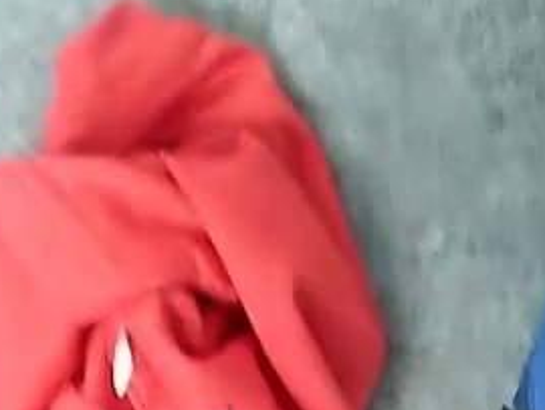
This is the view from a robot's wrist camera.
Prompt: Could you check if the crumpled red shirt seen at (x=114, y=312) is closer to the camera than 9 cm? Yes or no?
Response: no

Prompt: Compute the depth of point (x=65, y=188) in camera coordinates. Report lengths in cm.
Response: 20.7 cm

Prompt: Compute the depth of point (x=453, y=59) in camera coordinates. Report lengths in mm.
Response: 266 mm

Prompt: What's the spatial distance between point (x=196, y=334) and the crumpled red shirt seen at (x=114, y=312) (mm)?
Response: 19 mm

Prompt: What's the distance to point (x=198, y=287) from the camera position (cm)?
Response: 20.8 cm

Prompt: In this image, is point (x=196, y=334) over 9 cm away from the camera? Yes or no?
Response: yes

